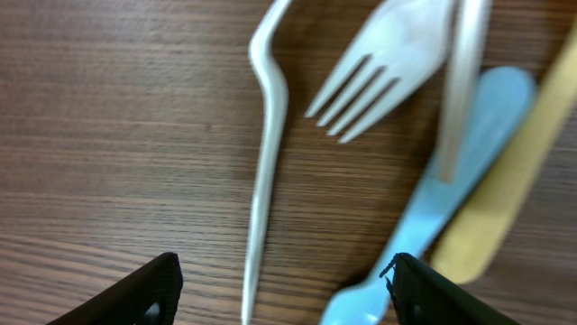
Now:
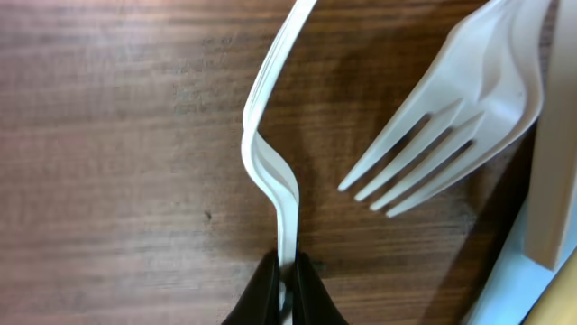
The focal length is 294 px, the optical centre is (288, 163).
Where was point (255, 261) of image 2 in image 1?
[239, 167]
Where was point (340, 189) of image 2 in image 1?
[308, 115]
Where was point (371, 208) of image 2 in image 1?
[331, 134]
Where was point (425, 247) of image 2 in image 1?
[368, 173]
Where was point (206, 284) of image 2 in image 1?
[199, 183]
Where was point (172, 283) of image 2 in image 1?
[173, 179]
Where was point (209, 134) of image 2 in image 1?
[218, 61]
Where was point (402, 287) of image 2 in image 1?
[349, 205]
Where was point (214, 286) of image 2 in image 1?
[205, 185]
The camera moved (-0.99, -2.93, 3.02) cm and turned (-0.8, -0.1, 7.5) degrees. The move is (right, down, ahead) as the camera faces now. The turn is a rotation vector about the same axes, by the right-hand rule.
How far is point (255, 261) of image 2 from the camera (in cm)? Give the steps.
Match in image 1: (239, 167)
Lens distortion: small
Corrected for the turn = (239, 167) rotated by (0.8, 0.1, -7.5) degrees = (240, 169)
Disparity in y = 169 - 261 = -92 px
Pixels from centre = 169 - 163 = 6 px
Depth = (focal length * move down - pixels from centre * move ahead) / disparity = (294 * (-2.93) - 6 * 3.02) / (-92) = (-861.42 - 18.12) / (-92) = -879.54 / (-92) = 9.6 cm
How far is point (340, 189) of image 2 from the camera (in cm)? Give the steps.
Match in image 1: (308, 115)
Lens distortion: small
Corrected for the turn = (308, 115) rotated by (0.8, 0.1, -7.5) degrees = (302, 109)
Disparity in y = 109 - 189 = -80 px
Pixels from centre = 109 - 163 = -54 px
Depth = (focal length * move down - pixels from centre * move ahead) / disparity = (294 * (-2.93) - (-54) * 3.02) / (-80) = (-861.42 - (-163.08)) / (-80) = -698.34 / (-80) = 8.7 cm
